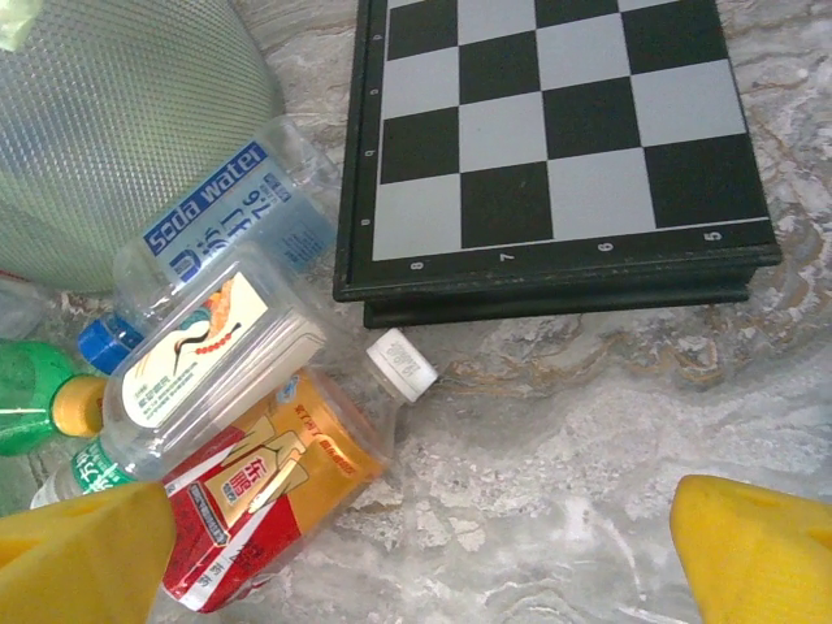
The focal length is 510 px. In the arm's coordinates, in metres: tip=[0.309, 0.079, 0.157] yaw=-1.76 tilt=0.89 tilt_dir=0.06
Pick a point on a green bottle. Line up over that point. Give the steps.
Green bottle: pixel (47, 399)
Where the gripper would land: (517, 518)
Error right in the image ≈ -0.225 m
Error up in the image ≈ 0.060 m
Image right, in the arm's axes = (cos(yaw), sin(yaw)) = (cos(-1.76), sin(-1.76)) = (-0.188, -0.982)
Image up, in the arm's axes = (-sin(yaw), cos(yaw)) = (0.982, -0.188)
Move = error right · image right + error up · image up = -0.225 · (-0.188, -0.982) + 0.060 · (0.982, -0.188) = (0.101, 0.210) m
Target = tip + move = (0.309, 0.079) + (0.101, 0.210) = (0.410, 0.289) m
Length of the move = √(0.101² + 0.210²) = 0.233 m
Lined up already (within 0.02 m)? 0.233 ≥ 0.02, so no
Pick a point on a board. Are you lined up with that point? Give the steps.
Board: pixel (550, 152)
Where the gripper would land: (517, 518)
Error right in the image ≈ 0.035 m
Error up in the image ≈ 0.149 m
Image right, in the arm's axes = (cos(yaw), sin(yaw)) = (cos(-1.76), sin(-1.76)) = (-0.188, -0.982)
Image up, in the arm's axes = (-sin(yaw), cos(yaw)) = (0.982, -0.188)
Move = error right · image right + error up · image up = 0.035 · (-0.188, -0.982) + 0.149 · (0.982, -0.188) = (0.140, -0.062) m
Target = tip + move = (0.309, 0.079) + (0.140, -0.062) = (0.449, 0.017) m
Length of the move = √(0.140² + (-0.062)²) = 0.153 m
Lined up (within 0.02 m)? 0.153 ≥ 0.02, so no
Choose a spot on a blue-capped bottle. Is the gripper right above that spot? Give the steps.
Blue-capped bottle: pixel (269, 198)
Where the gripper would land: (517, 518)
Error right in the image ≈ -0.097 m
Error up in the image ≈ 0.144 m
Image right, in the arm's axes = (cos(yaw), sin(yaw)) = (cos(-1.76), sin(-1.76)) = (-0.188, -0.982)
Image up, in the arm's axes = (-sin(yaw), cos(yaw)) = (0.982, -0.188)
Move = error right · image right + error up · image up = -0.097 · (-0.188, -0.982) + 0.144 · (0.982, -0.188) = (0.160, 0.068) m
Target = tip + move = (0.309, 0.079) + (0.160, 0.068) = (0.469, 0.147) m
Length of the move = √(0.160² + 0.068²) = 0.174 m
Lined up (within 0.02 m)? 0.174 ≥ 0.02, so no
